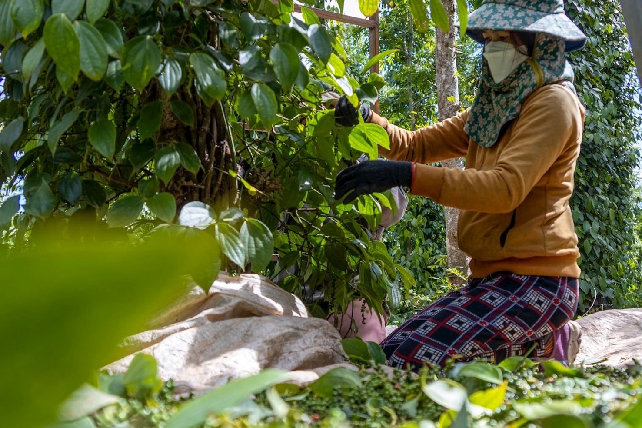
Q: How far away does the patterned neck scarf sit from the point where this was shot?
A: Estimated at 2.66 metres.
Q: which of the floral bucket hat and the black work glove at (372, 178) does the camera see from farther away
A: The floral bucket hat, it's more distant.
